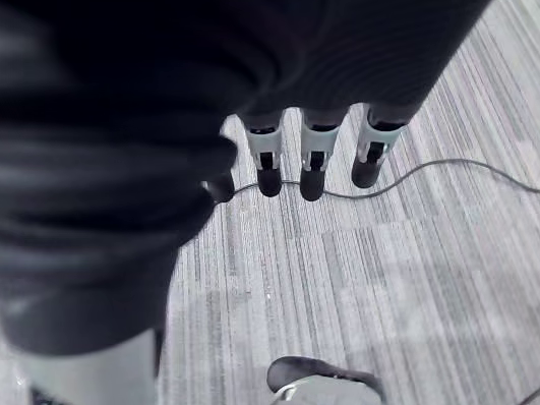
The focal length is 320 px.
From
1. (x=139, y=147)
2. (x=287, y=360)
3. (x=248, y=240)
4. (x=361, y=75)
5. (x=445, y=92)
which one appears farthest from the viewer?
(x=445, y=92)

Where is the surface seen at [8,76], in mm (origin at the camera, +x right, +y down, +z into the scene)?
(-34, -17, 43)

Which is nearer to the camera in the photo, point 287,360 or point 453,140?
point 287,360

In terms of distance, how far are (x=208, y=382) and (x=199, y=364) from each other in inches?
1.33

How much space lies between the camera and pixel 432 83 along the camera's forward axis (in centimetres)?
10.4

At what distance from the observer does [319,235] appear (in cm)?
64.5

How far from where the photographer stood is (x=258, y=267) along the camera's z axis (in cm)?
63.7

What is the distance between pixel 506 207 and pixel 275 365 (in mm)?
541

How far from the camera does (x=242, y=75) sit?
61 millimetres

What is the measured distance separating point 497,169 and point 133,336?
790 millimetres

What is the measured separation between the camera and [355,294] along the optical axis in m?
0.595

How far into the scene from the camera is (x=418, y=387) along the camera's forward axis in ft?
1.740

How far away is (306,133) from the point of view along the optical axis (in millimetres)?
154

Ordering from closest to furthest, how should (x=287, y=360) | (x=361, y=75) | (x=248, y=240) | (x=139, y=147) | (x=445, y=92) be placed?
1. (x=139, y=147)
2. (x=361, y=75)
3. (x=287, y=360)
4. (x=248, y=240)
5. (x=445, y=92)

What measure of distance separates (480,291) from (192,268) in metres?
0.544

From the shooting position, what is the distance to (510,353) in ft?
1.778

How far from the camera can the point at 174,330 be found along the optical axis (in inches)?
23.80

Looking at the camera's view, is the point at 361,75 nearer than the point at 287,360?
Yes

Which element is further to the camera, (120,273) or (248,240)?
(248,240)

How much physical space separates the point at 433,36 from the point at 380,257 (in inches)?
23.56

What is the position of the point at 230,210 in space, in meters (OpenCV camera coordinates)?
(-0.084, 0.016, 0.683)

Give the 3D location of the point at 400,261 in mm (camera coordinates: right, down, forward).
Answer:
(249, 112, 614)

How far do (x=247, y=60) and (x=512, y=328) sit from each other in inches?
27.52
